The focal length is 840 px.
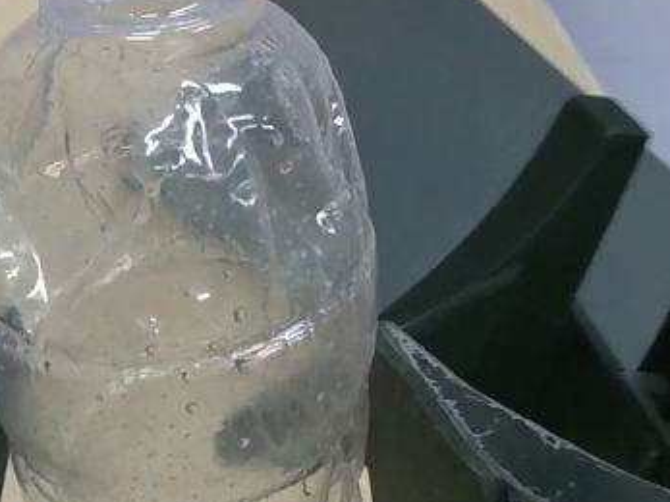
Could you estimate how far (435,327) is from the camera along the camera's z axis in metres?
0.191

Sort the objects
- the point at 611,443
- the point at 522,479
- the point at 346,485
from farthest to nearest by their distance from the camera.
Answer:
the point at 611,443, the point at 346,485, the point at 522,479

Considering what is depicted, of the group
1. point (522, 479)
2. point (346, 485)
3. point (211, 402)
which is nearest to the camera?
point (522, 479)

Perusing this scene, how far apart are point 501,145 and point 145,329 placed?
0.509 meters

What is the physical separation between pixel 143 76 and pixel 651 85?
2.521 feet

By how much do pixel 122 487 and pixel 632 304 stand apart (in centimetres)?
53.8

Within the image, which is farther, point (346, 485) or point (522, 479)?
point (346, 485)

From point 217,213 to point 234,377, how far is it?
0.022 m

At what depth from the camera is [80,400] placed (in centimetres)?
10.4

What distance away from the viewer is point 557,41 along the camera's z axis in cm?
75.2

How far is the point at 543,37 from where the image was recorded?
0.743 meters

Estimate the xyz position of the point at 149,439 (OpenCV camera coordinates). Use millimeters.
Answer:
(-24, 24, 107)

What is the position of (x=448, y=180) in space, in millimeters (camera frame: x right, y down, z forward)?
(71, -46, 544)

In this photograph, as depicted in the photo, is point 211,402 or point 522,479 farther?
point 211,402

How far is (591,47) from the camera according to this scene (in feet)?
2.668

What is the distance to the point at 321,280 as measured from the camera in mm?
108

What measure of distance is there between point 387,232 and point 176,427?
39.6 cm

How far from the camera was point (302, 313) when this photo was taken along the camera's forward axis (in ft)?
0.354

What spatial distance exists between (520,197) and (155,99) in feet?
0.393

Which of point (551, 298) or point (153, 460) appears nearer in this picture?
point (153, 460)

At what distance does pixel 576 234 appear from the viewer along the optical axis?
0.191 m

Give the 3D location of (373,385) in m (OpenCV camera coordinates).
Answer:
(0.005, 0.020, 0.132)

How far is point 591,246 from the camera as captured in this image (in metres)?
0.195
